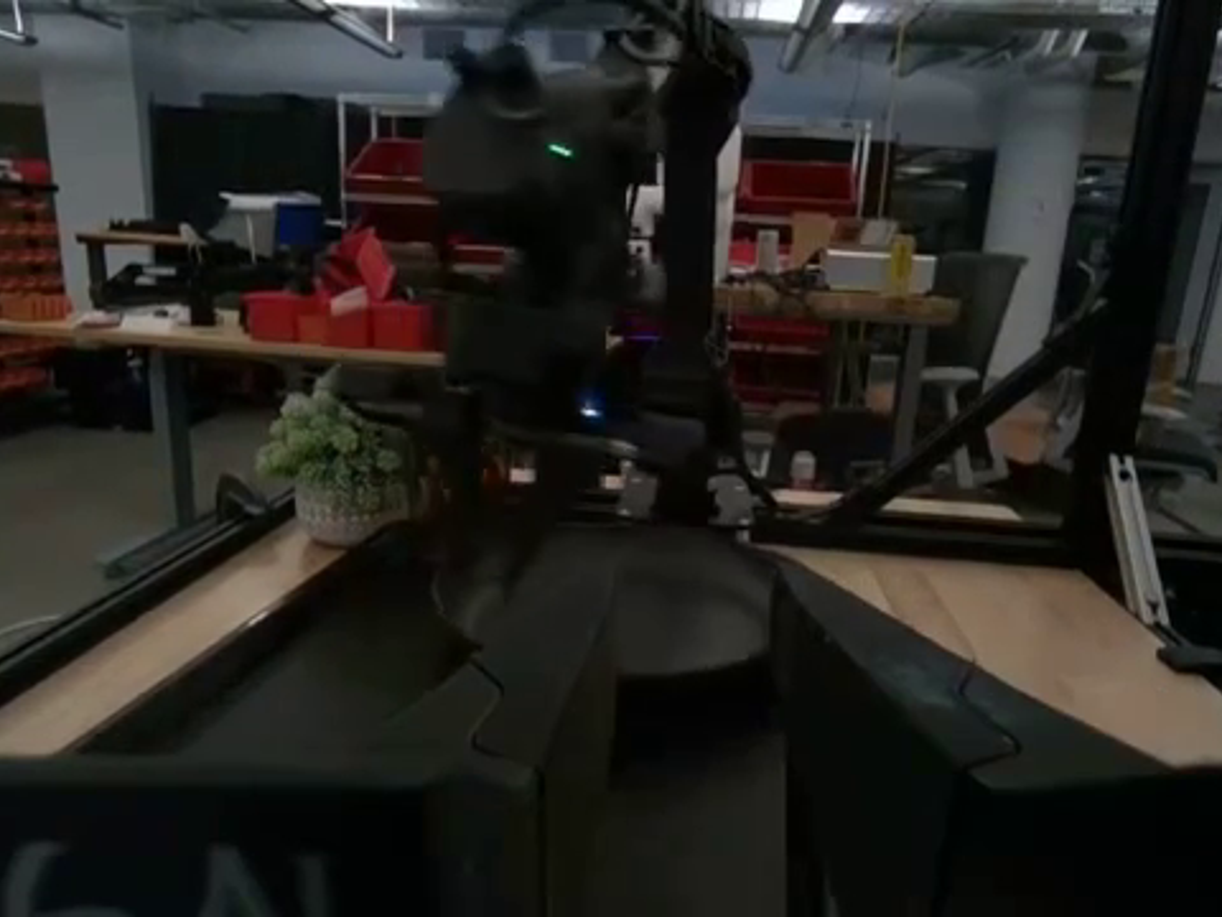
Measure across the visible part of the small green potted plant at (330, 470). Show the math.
Actual size ≈ 12.5 cm
Opposite edges: (270, 437), (404, 511)
Size in pixels = √((404 - 270)² + (511 - 437)²) = 153 px
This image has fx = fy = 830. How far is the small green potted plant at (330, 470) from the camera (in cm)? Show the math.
Distance = focal length × actual size / size in pixels = 830 × 12.5 / 153 = 67.8 cm
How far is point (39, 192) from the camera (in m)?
4.407
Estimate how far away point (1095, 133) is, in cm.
467.4
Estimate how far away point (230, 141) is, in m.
4.964
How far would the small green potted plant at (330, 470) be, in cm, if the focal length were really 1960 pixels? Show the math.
Distance = focal length × actual size / size in pixels = 1960 × 12.5 / 153 = 160.1 cm
